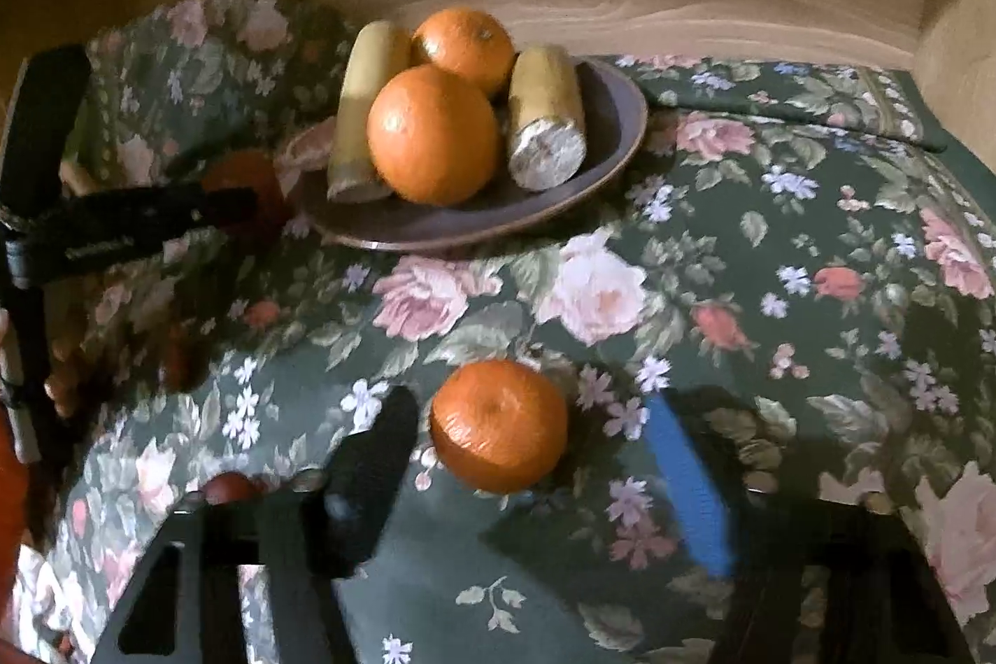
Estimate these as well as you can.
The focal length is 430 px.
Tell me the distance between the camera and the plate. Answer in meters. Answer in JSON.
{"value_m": 0.187}
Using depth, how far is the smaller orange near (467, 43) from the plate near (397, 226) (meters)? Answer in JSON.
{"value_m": 0.115}
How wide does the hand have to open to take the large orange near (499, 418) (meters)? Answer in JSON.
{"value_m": 0.034}
